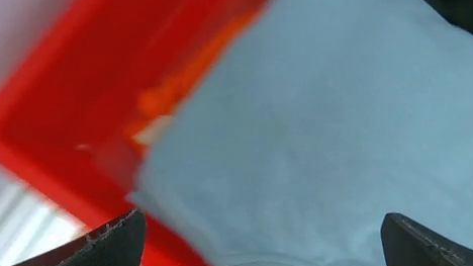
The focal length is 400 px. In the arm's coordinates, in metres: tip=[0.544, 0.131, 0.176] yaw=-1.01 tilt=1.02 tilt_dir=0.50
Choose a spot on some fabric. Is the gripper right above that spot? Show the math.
Fabric: at (354, 109)
Going straight down, the gripper lands at: (252, 221)
Error right in the image: about 0.064 m
Error up in the image: about 0.071 m
Image right, in the arm's axes = (cos(yaw), sin(yaw)) = (cos(-1.01), sin(-1.01)) = (0.532, -0.847)
Image up, in the arm's axes = (-sin(yaw), cos(yaw)) = (0.847, 0.532)
Move = error right * image right + error up * image up = 0.064 * (0.532, -0.847) + 0.071 * (0.847, 0.532) = (0.094, -0.016) m
New position = tip + move = (0.544, 0.131) + (0.094, -0.016) = (0.638, 0.115) m
Distance to move = sqrt(0.094^2 + (-0.016)^2) = 0.095 m
Lined up (within 0.02 m)? 0.095 >= 0.02, so no
